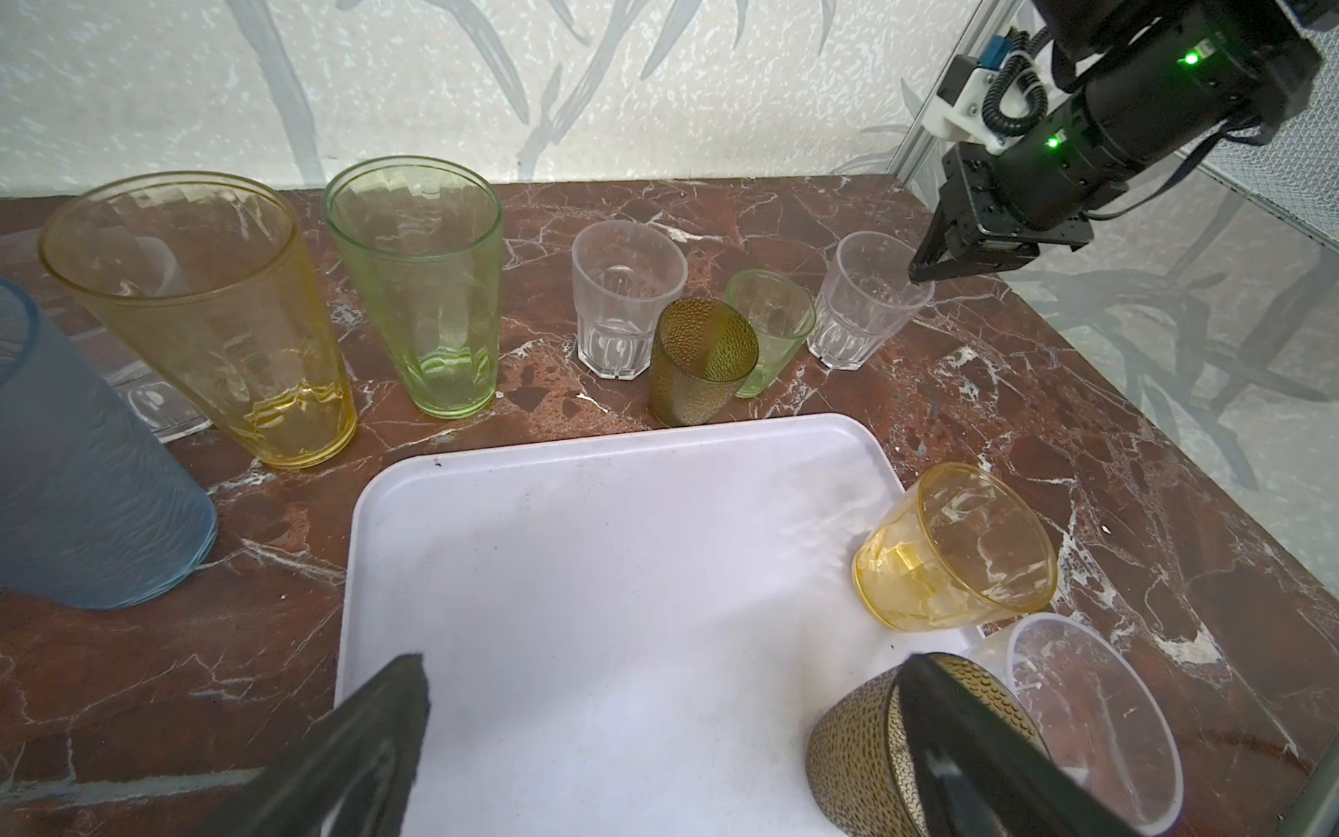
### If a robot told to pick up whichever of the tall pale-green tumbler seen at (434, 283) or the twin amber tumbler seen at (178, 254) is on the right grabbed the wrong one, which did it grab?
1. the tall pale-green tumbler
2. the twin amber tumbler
2

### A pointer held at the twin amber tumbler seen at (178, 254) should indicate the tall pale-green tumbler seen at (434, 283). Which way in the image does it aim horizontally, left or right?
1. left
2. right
2

